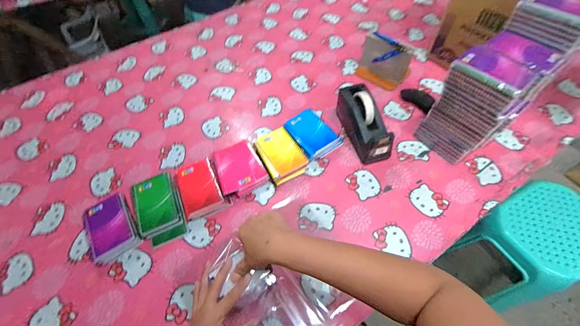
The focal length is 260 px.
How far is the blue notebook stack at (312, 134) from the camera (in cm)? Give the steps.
Edges: (297, 114), (329, 152)
Real size: about 13.6 cm
Size in pixels = sqrt((329 - 297)^2 + (152 - 114)^2) = 50 px
Distance = focal length * real size / size in pixels = 260 * 13.6 / 50 = 70.7 cm
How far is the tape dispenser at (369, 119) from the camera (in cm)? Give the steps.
Edges: (344, 87), (383, 160)
Real size: about 21.9 cm
Size in pixels = sqrt((383 - 344)^2 + (160 - 87)^2) = 83 px
Distance = focal length * real size / size in pixels = 260 * 21.9 / 83 = 68.6 cm
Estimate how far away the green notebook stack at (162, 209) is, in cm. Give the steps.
Edges: (145, 179), (168, 241)
Real size: about 15.5 cm
Size in pixels = sqrt((168 - 145)^2 + (241 - 179)^2) = 66 px
Distance = focal length * real size / size in pixels = 260 * 15.5 / 66 = 61.1 cm
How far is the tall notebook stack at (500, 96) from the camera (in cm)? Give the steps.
Edges: (530, 39), (431, 150)
Real size: about 35.7 cm
Size in pixels = sqrt((530 - 431)^2 + (150 - 39)^2) = 149 px
Distance = focal length * real size / size in pixels = 260 * 35.7 / 149 = 62.3 cm
